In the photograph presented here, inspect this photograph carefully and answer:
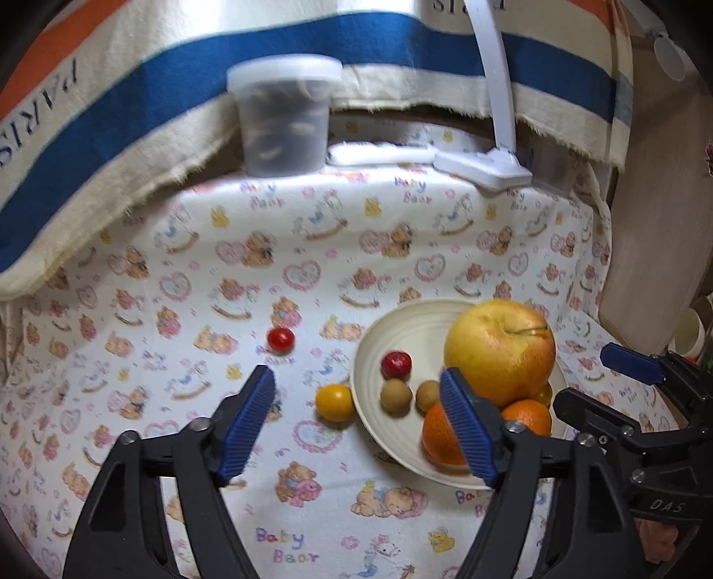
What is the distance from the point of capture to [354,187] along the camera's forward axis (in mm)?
219

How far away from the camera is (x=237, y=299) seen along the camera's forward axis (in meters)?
0.255

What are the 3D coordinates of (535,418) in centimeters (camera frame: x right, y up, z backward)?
(11.4, -7.7, -13.3)

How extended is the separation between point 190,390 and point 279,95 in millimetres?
259

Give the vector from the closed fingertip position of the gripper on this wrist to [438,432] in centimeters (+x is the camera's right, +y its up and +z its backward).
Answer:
(5.2, -4.9, -2.0)

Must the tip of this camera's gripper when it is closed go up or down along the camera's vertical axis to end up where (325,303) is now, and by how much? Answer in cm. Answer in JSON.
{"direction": "up", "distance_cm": 2.8}

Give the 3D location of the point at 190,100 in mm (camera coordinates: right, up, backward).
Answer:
(-129, 154, -144)

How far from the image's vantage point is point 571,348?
0.933 feet

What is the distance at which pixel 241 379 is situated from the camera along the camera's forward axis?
219mm

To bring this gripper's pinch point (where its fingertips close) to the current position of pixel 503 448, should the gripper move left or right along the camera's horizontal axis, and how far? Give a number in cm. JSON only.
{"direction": "right", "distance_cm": 4.4}

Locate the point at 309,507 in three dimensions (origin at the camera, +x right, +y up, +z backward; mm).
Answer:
(-29, -135, -136)

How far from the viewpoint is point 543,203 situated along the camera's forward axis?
0.265 metres

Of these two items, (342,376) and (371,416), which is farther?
(342,376)

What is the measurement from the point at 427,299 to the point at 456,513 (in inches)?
8.04

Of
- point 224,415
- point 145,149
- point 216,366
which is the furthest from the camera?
point 216,366

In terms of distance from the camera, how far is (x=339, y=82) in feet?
0.623

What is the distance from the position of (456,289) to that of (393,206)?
0.131m

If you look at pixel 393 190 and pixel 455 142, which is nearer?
pixel 393 190

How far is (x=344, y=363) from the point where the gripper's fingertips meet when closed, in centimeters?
11.4

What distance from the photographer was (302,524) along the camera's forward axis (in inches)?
4.93

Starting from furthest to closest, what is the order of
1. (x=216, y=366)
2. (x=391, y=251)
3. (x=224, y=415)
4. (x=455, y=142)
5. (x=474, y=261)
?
1. (x=455, y=142)
2. (x=474, y=261)
3. (x=391, y=251)
4. (x=216, y=366)
5. (x=224, y=415)

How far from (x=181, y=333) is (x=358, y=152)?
0.260 metres

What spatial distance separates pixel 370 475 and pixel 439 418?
0.062 meters

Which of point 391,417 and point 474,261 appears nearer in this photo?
point 391,417

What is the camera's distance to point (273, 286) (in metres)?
0.259

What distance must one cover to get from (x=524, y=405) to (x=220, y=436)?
0.174m

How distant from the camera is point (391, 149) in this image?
0.849 feet
